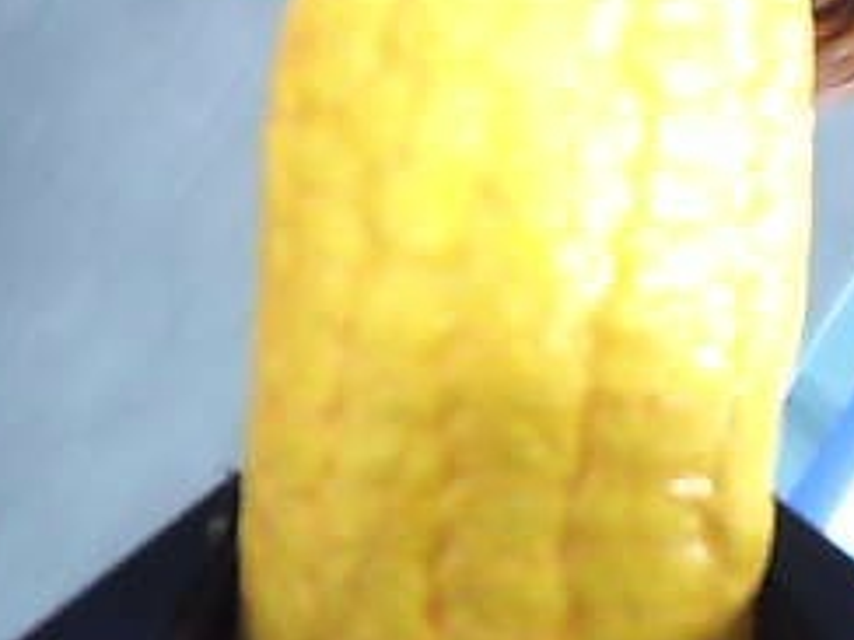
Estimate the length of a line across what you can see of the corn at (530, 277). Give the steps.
Physical size ≈ 3.7 cm
Opposite edges: (264, 264), (799, 292)
Size in the image = √((799 - 264)² + (292 - 264)²) = 536 px
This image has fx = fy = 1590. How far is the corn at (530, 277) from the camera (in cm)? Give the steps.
Distance from the camera = focal length · physical size / size in the image = 1590 · 3.7 / 536 = 11.0 cm
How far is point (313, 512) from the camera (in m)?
0.105
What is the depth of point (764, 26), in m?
0.111
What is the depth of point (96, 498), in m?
0.304
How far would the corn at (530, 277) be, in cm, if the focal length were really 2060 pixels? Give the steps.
Distance from the camera = focal length · physical size / size in the image = 2060 · 3.7 / 536 = 14.2 cm
